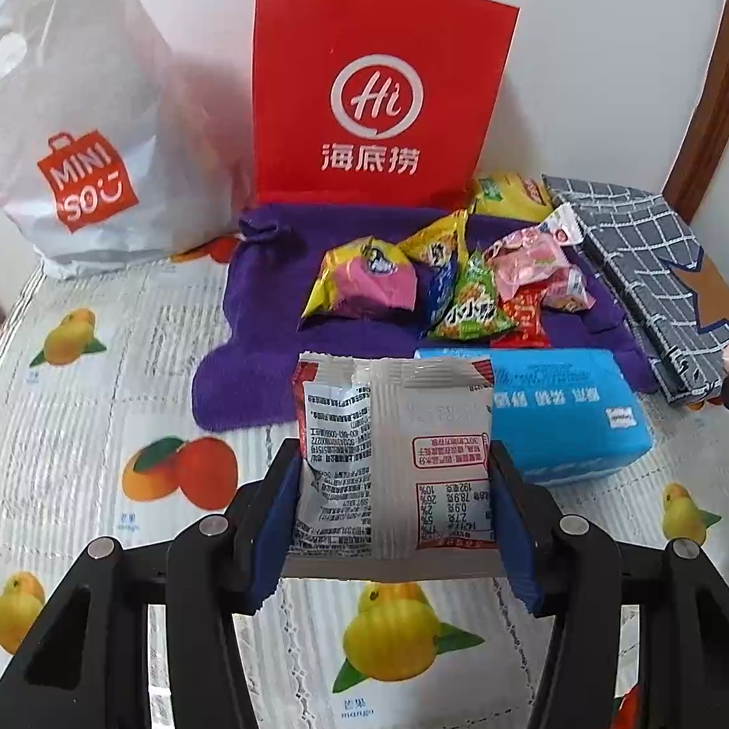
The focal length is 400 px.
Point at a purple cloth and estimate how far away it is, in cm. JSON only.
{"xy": [243, 383], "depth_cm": 24.2}
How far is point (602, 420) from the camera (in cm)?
22.4
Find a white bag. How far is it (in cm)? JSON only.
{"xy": [99, 158], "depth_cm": 24.0}
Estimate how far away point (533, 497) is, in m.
0.086
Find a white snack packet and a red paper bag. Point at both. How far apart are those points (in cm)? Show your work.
White snack packet: pixel (394, 486), depth ≈ 10.1 cm
Red paper bag: pixel (376, 80), depth ≈ 29.6 cm
Difference in the image plane ≈ 27.4 cm
Depth difference = 29.6 − 10.1 = 19.5 cm
Distance = √(difference in the image plane² + depth difference²) = √(27.4² + 19.5²) = 33.6 cm
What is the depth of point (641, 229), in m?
0.467
